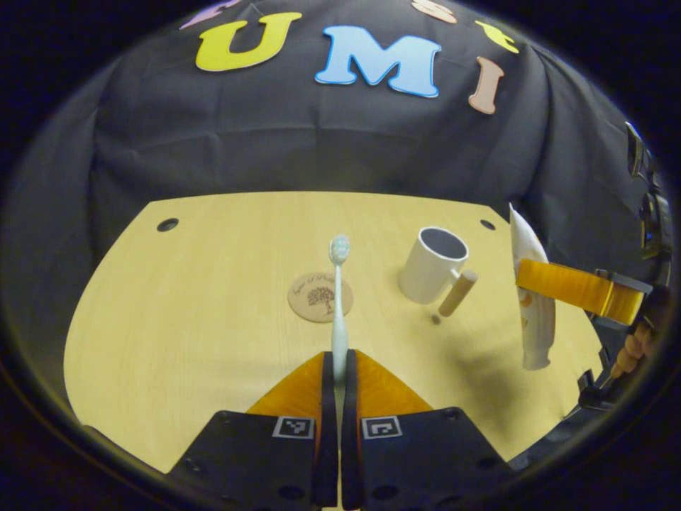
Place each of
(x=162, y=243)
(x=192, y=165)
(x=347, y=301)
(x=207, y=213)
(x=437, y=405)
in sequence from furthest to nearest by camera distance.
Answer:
1. (x=192, y=165)
2. (x=207, y=213)
3. (x=162, y=243)
4. (x=347, y=301)
5. (x=437, y=405)

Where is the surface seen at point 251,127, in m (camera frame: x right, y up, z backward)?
(-0.276, 0.462, -0.568)

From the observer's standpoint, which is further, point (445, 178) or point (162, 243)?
point (445, 178)

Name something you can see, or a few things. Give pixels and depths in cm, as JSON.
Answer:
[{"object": "tabletop", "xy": [183, 355], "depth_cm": 21.5}, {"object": "coaster", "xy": [320, 297], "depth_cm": 33.3}, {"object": "cup", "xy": [433, 263], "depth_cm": 29.1}]

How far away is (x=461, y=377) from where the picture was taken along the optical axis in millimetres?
239

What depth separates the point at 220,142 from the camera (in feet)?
1.89

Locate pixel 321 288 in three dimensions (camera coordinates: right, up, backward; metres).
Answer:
(-0.029, -0.058, -0.347)

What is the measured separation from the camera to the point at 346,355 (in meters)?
0.13

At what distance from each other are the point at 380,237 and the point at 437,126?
0.55 meters

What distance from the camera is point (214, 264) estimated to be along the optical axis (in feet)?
1.18

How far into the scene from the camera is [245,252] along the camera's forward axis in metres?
0.40

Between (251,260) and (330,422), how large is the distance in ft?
1.17

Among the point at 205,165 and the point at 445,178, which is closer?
the point at 205,165

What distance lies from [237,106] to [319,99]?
0.844ft

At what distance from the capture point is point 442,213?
60.8 centimetres

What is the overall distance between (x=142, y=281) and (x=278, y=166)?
21.98 inches

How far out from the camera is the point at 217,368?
0.699ft

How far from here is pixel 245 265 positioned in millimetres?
368
